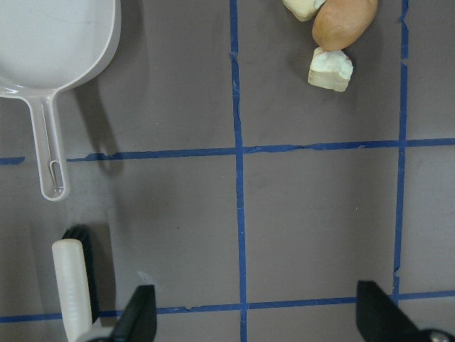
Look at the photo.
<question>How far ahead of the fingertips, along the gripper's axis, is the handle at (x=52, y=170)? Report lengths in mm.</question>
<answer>240 millimeters</answer>
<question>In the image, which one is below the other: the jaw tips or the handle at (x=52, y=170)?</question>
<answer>the jaw tips</answer>
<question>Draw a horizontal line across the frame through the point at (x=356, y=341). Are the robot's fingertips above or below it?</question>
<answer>above</answer>
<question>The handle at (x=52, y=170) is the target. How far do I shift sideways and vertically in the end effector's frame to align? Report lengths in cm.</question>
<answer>left by 22.4 centimeters, then up by 3.2 centimeters</answer>
